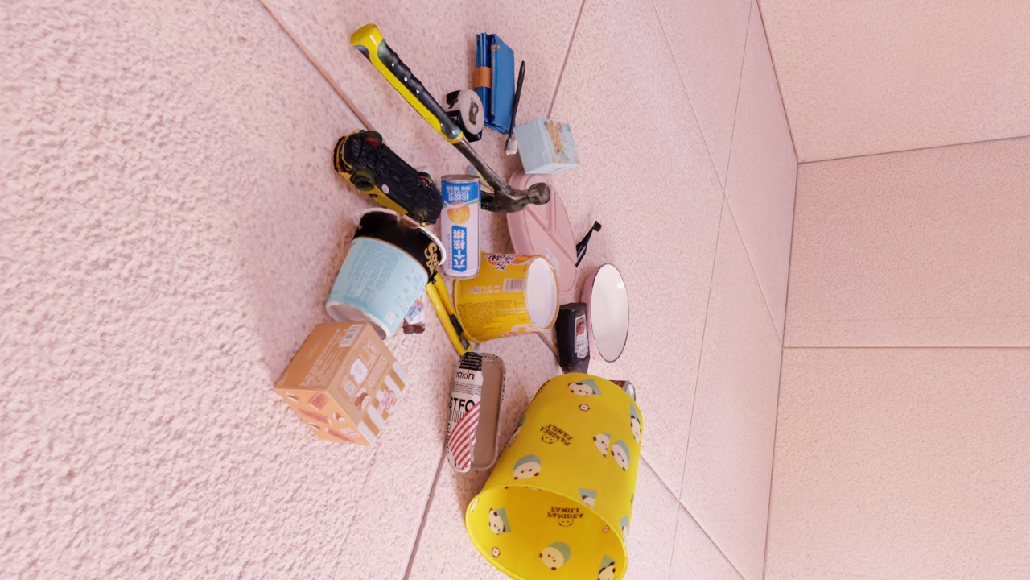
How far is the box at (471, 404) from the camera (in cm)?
101.5
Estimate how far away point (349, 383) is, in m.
0.750
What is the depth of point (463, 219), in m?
0.964
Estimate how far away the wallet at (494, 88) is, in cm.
111.9
